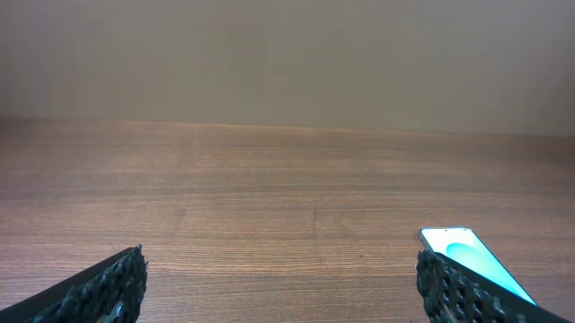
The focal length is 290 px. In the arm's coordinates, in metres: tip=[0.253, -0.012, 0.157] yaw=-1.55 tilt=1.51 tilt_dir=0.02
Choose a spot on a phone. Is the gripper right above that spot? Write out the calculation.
Phone: at (452, 241)
Spot straight below the gripper: below the picture
Offset right in the picture ≈ 0.207 m
Offset up in the picture ≈ 0.187 m
Picture right, in the arm's axes = (cos(yaw), sin(yaw)) = (cos(-1.55), sin(-1.55)) = (0.021, -1.000)
Picture up, in the arm's axes = (-sin(yaw), cos(yaw)) = (1.000, 0.021)
Move = offset right × picture right + offset up × picture up = 0.207 × (0.021, -1.000) + 0.187 × (1.000, 0.021) = (0.191, -0.203) m
Goal = tip + move = (0.253, -0.012) + (0.191, -0.203) = (0.444, -0.215) m
Distance to move = √(0.191² + (-0.203)²) = 0.279 m
Lined up (within 0.02 m)? 0.279 ≥ 0.02, so no
